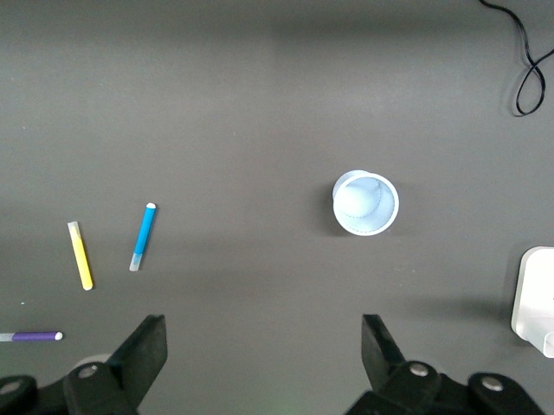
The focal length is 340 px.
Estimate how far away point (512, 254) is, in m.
0.568
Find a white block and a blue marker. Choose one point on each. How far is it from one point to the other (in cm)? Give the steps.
White block: at (536, 301), depth ≈ 56.5 cm
Blue marker: at (143, 236), depth ≈ 60.0 cm
Difference in the image plane ≈ 69.1 cm
Depth difference = 60.0 − 56.5 = 3.5 cm
Total distance = √(difference in the image plane² + depth difference²) = √(69.1² + 3.5²) = 69.2 cm
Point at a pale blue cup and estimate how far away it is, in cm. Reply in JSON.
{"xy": [364, 204], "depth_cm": 55.5}
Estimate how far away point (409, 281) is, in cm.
58.9
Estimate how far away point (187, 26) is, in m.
0.535
